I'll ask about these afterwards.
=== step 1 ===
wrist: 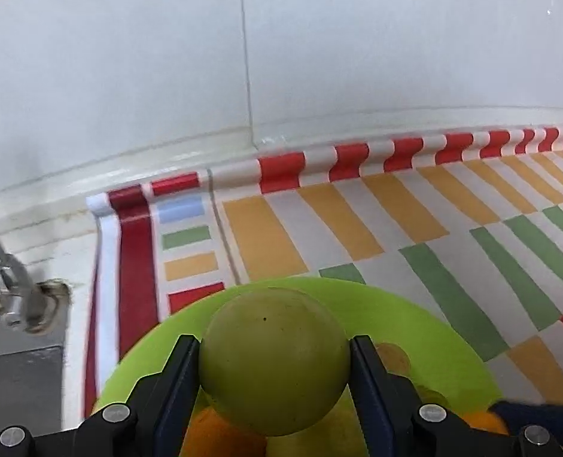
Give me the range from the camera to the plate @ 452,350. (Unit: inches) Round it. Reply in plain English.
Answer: In camera coordinates, the plate @ 452,350 has a depth of 7 in.
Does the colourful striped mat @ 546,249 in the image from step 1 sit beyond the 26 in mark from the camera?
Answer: No.
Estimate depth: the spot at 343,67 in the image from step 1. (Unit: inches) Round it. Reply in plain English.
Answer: From the lens, the spot at 343,67 in the image from step 1 is about 13 in away.
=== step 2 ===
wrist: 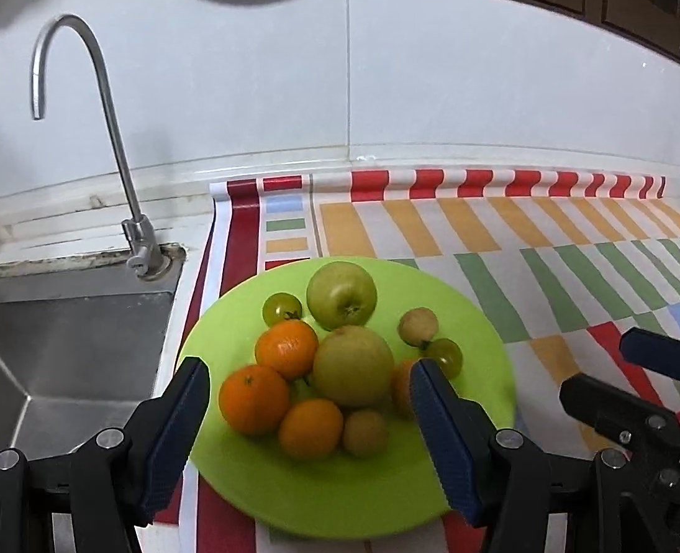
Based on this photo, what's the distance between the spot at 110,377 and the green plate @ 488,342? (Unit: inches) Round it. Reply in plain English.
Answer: Between the spot at 110,377 and the green plate @ 488,342, the distance is 12 in.
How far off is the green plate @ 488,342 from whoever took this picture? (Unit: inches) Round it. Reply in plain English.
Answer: In camera coordinates, the green plate @ 488,342 has a depth of 10 in.
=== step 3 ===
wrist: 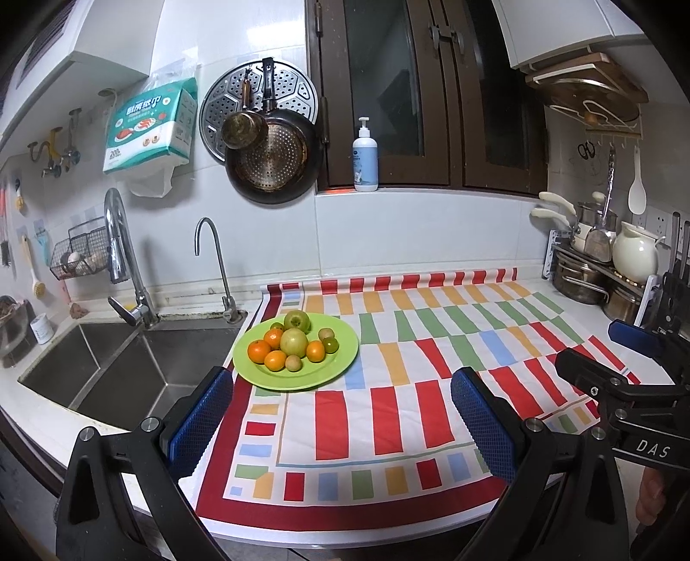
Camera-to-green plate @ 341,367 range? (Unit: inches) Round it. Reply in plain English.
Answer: The range from the camera to the green plate @ 341,367 is 16 in.
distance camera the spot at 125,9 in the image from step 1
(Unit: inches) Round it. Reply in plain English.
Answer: Looking through the camera, the spot at 125,9 in the image from step 1 is about 9 in away.
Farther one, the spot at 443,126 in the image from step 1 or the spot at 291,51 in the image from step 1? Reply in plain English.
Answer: Between the spot at 443,126 in the image from step 1 and the spot at 291,51 in the image from step 1, the more distant from the lens is the spot at 443,126 in the image from step 1.
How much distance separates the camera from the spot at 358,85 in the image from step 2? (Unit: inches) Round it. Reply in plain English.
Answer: The spot at 358,85 in the image from step 2 lies at roughly 15 in from the camera.
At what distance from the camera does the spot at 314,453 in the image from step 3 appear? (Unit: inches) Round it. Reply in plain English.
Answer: Relative to the camera, the spot at 314,453 in the image from step 3 sits at a depth of 11 in.
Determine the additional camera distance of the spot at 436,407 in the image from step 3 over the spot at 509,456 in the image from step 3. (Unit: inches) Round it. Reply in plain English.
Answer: Subtracting the depth of the spot at 509,456 in the image from step 3 from that of the spot at 436,407 in the image from step 3 gives 11 in.
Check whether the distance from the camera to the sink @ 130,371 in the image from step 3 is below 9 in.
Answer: No.
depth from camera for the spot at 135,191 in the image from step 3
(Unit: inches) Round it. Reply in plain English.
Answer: The depth of the spot at 135,191 in the image from step 3 is 20 in.
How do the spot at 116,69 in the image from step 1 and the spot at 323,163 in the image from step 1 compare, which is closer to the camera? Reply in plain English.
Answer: Between the spot at 116,69 in the image from step 1 and the spot at 323,163 in the image from step 1, the one that comes first in depth is the spot at 116,69 in the image from step 1.
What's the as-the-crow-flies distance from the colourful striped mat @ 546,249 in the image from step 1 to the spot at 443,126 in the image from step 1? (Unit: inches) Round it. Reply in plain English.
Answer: Measured in 3D, the distance from the colourful striped mat @ 546,249 in the image from step 1 to the spot at 443,126 in the image from step 1 is 7 in.
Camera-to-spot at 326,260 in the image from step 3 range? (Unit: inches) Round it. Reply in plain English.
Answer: Seen from the camera, the spot at 326,260 in the image from step 3 lies at a depth of 26 in.
